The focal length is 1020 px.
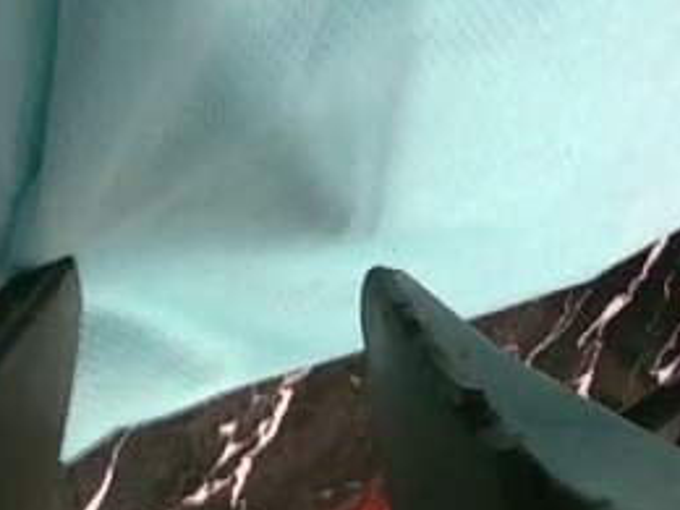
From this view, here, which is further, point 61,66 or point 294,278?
point 294,278

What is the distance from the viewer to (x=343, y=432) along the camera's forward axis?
257mm

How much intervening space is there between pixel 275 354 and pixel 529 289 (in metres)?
0.060

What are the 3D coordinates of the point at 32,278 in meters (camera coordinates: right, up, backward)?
(-0.039, -0.003, -0.128)

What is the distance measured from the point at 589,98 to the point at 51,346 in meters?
0.096

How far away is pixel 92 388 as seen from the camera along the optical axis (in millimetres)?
155

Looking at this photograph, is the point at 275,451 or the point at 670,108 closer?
the point at 670,108

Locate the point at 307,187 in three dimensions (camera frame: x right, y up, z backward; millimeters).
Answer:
(-5, 10, -145)

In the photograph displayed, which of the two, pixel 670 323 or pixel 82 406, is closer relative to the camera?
pixel 82 406

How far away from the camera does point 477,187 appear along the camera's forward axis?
0.168 metres

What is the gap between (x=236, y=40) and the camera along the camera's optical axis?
11.9cm

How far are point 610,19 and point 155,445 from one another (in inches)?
4.61

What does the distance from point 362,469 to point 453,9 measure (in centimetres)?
16.9

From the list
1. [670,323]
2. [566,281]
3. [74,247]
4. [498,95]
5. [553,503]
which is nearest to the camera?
[553,503]

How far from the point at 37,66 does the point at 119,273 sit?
40 mm

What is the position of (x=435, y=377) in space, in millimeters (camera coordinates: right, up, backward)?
(9, -12, -101)

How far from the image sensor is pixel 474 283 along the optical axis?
0.635 ft

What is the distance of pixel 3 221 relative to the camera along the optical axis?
12.4 cm

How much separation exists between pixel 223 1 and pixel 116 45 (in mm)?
14

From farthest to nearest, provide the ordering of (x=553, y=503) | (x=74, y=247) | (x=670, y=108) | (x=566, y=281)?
(x=566, y=281) → (x=670, y=108) → (x=74, y=247) → (x=553, y=503)

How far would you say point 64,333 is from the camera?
5.18 inches

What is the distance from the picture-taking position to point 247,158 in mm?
135

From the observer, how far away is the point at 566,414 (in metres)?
0.093
